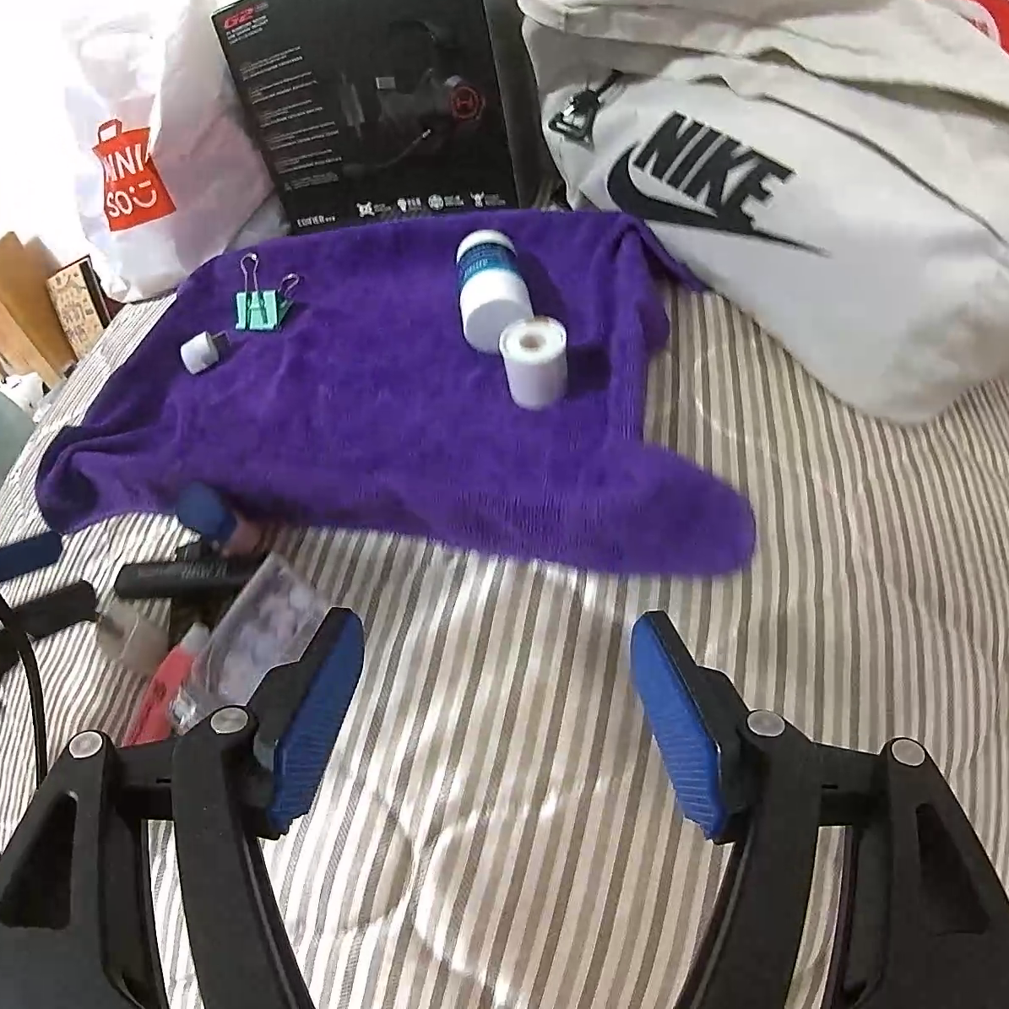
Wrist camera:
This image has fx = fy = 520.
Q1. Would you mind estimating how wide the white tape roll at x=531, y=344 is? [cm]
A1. about 2.7 centimeters

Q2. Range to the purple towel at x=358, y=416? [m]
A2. about 0.255 meters

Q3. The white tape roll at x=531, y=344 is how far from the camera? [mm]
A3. about 229 millimeters

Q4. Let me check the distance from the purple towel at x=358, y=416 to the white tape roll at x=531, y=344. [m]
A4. about 0.094 meters

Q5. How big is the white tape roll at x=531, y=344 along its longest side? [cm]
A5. about 4.0 centimeters

